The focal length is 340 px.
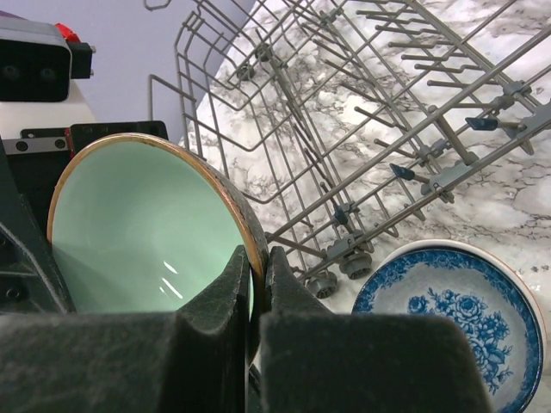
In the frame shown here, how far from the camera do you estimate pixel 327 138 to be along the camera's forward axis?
481 mm

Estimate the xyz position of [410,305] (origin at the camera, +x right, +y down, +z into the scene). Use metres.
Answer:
(0.108, 0.079, 0.274)

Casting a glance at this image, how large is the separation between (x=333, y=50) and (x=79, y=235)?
0.473m

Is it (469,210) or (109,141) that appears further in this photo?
(469,210)

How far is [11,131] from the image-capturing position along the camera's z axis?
0.678 ft

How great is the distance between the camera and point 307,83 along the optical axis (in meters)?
0.552

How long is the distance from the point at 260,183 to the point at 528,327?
0.409m

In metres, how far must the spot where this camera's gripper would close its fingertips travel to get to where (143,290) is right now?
0.072

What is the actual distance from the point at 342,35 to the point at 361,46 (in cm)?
7.0

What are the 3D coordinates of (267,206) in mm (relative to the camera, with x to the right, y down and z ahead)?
(-17, -4, 518)

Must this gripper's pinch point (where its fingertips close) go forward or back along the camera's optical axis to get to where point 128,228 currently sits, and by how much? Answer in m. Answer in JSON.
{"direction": "forward", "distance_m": 0.022}

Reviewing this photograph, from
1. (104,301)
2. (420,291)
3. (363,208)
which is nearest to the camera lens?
(104,301)

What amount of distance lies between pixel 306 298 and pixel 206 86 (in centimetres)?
80.6

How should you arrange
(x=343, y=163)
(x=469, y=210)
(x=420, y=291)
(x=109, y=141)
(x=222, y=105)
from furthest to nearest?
(x=222, y=105) → (x=343, y=163) → (x=469, y=210) → (x=420, y=291) → (x=109, y=141)

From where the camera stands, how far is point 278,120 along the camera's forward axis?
571 mm

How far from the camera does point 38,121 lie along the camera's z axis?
216mm

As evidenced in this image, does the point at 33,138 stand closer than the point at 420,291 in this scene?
Yes

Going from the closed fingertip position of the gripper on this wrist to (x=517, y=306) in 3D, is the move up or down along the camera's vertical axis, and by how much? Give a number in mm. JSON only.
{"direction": "down", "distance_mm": 40}

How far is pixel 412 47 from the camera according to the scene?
431 millimetres

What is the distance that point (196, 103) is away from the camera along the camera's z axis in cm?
79.4

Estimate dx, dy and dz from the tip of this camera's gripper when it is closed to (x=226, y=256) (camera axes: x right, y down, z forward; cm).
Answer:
(-1.8, 0.3, 1.1)

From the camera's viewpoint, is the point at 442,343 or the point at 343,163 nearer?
the point at 442,343

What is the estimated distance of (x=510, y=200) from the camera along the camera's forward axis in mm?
302

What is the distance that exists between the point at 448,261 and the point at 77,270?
0.237 metres

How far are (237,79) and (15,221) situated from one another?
61.8cm

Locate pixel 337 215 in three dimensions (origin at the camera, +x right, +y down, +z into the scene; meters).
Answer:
(0.049, 0.005, 0.281)

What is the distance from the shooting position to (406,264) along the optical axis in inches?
10.22
